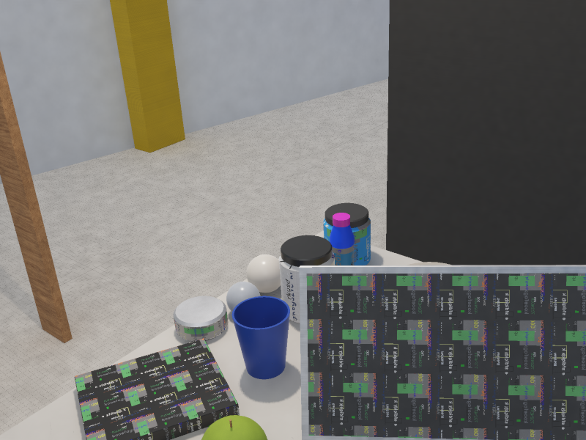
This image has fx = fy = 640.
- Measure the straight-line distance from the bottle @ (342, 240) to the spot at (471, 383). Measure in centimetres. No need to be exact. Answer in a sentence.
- The 3D distance between the bottle @ (342, 240) and the spot at (471, 383) comes to 38 cm.
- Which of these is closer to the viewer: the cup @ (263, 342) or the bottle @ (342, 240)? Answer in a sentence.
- When the cup @ (263, 342) and the bottle @ (342, 240) are compared by distance to the camera, the closer is the cup.
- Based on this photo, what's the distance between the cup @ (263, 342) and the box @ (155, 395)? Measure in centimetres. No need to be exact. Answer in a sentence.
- The vector from the cup @ (263, 342) to the box @ (155, 395) has a length of 16 cm.
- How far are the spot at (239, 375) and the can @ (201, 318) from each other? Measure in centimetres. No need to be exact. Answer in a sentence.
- The Euclidean distance from the spot at (239, 375) to the can @ (201, 318) measures 12 cm.
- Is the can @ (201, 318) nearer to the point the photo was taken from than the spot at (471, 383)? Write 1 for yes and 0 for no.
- 0
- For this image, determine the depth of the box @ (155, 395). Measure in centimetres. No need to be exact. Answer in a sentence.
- Looking through the camera, the box @ (155, 395) is about 87 cm away.
